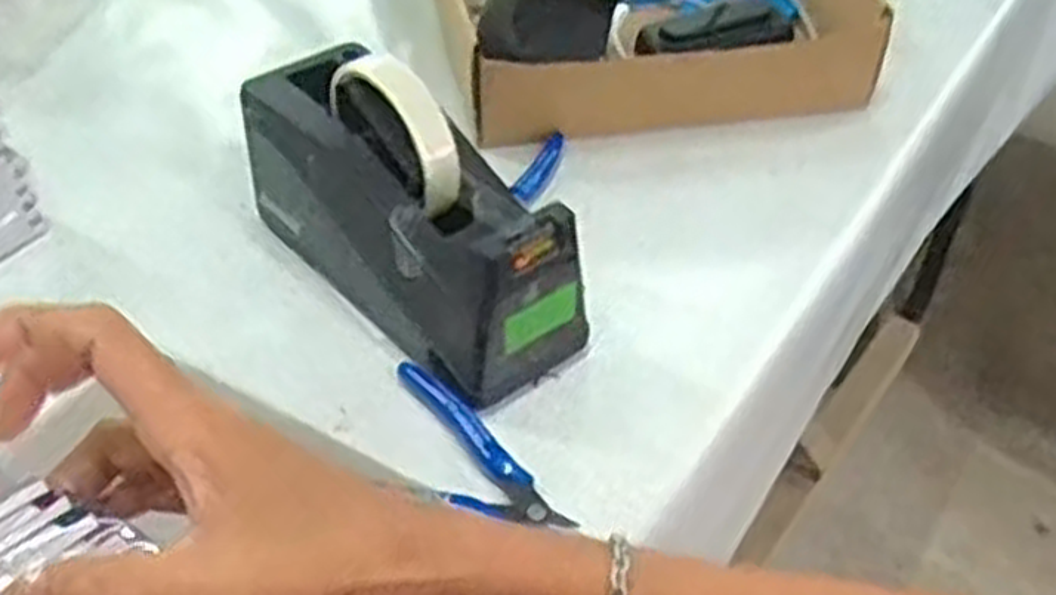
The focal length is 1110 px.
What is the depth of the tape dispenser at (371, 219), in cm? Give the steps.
Edge pixels: (241, 87), (578, 353)
Real size ≈ 22.1 cm
Size in pixels = √((578 - 241)² + (353 - 87)²) = 429 px
Distance from the camera = focal length · real size / size in pixels = 1110 · 22.1 / 429 = 57.2 cm
